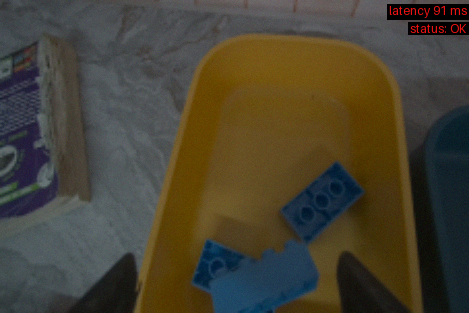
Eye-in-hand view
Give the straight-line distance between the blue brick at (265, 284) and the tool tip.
Approximately 7.3 cm
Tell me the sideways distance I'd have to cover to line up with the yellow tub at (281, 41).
4.3 cm right
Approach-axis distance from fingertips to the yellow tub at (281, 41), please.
Approximately 16.2 cm
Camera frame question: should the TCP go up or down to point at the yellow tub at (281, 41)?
Up
